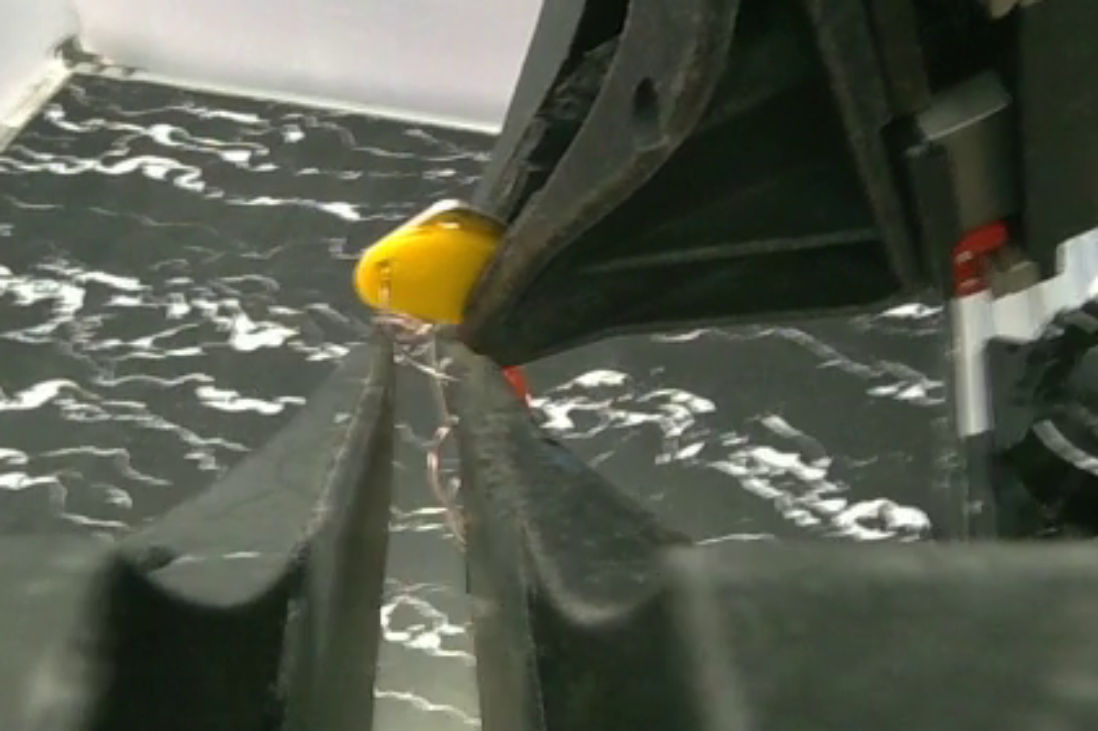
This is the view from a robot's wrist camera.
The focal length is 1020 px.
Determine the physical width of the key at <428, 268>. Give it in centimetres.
1.9
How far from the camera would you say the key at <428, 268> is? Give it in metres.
0.172
